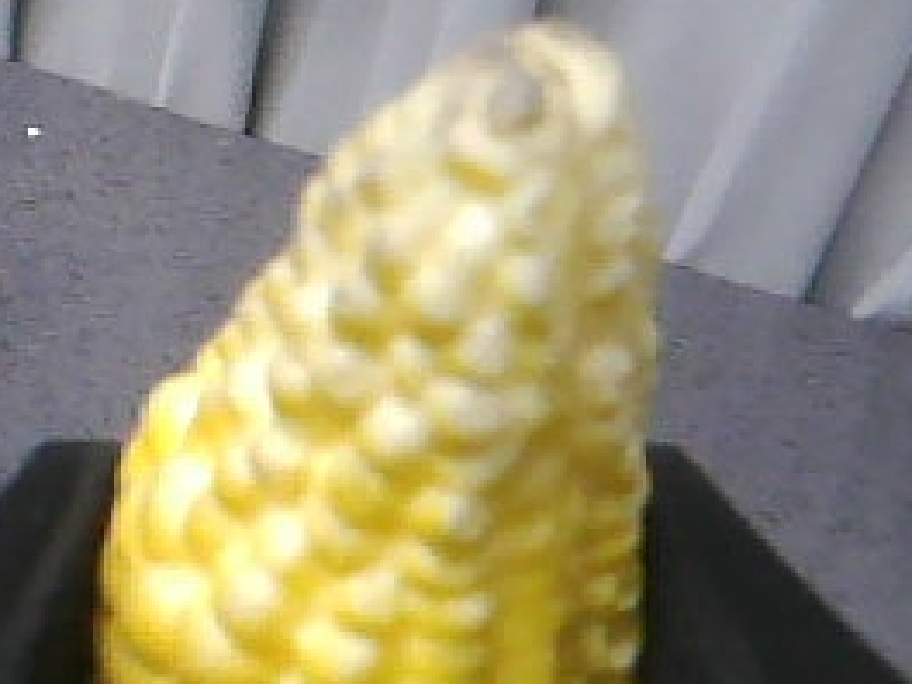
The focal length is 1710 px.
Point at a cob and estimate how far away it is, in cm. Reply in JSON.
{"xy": [371, 575], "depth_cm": 9.0}
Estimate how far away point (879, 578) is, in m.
0.671
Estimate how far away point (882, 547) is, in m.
0.685
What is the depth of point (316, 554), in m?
0.091
